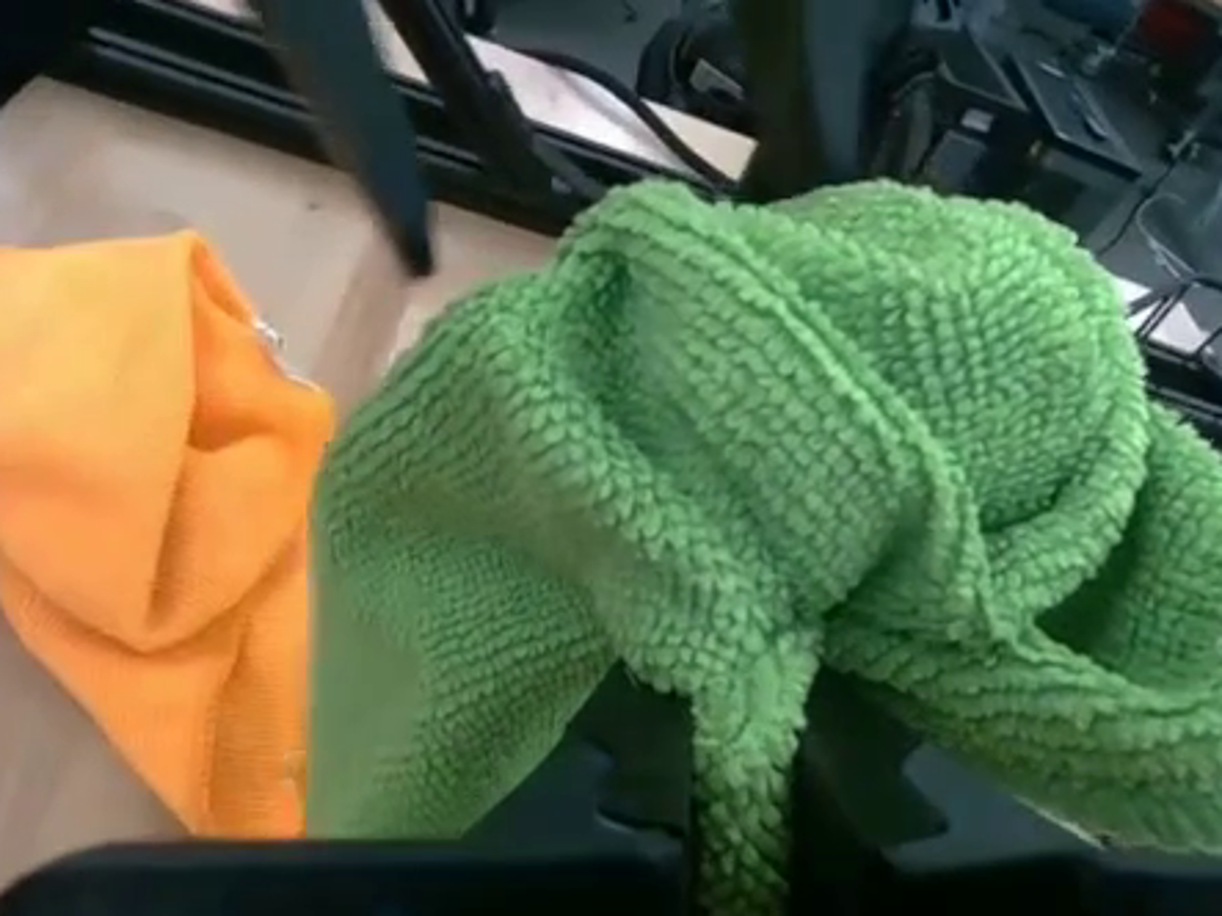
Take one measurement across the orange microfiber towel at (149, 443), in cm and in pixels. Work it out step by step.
True size ≈ 10.9 cm
Endpoints: (4, 609), (256, 323)
Size in the image = √((256 − 4)² + (609 − 323)²) = 381 px
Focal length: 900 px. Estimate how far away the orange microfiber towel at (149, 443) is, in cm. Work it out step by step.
Depth = focal length × true size ÷ size in the image = 900 × 10.9 ÷ 381 = 25.7 cm
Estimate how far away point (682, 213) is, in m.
0.091
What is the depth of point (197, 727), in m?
0.236
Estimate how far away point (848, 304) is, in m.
0.088
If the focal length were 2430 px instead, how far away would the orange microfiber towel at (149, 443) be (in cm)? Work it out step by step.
Depth = focal length × true size ÷ size in the image = 2430 × 10.9 ÷ 381 = 69.5 cm
